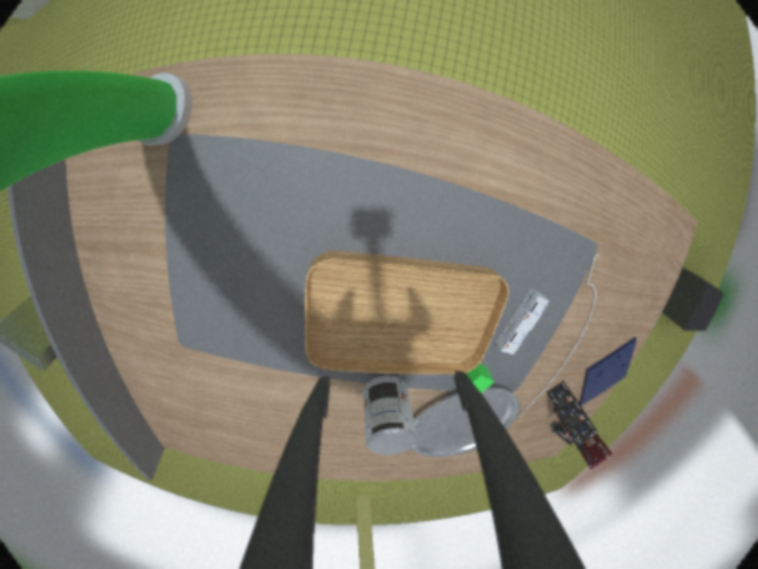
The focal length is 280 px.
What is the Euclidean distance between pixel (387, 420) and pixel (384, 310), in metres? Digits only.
0.152
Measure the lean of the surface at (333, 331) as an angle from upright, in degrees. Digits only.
90
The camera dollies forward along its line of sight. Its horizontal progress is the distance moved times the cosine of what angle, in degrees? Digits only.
62
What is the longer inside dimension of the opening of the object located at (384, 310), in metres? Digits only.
0.260
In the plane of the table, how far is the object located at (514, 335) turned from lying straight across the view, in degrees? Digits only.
68
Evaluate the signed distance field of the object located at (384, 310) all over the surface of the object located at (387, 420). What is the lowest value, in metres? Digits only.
0.026
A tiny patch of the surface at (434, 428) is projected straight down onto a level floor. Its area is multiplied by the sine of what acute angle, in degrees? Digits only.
90
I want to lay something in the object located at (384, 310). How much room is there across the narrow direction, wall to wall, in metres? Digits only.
0.168
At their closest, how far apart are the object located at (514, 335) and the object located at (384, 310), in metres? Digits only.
0.028
